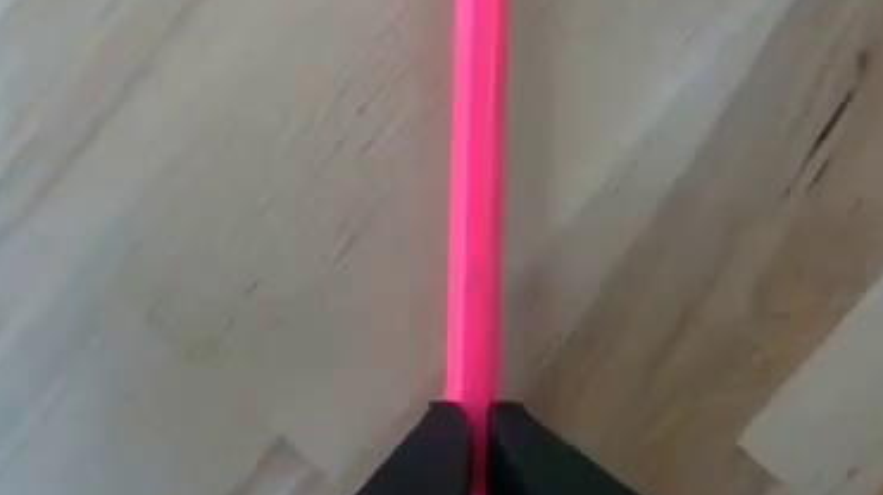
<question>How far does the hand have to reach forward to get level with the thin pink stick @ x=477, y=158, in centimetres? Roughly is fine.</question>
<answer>The thin pink stick @ x=477, y=158 is 2 cm ahead.</answer>
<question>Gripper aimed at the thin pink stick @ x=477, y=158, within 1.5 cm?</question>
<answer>No.</answer>
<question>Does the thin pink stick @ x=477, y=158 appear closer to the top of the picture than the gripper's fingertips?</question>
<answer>Yes.</answer>
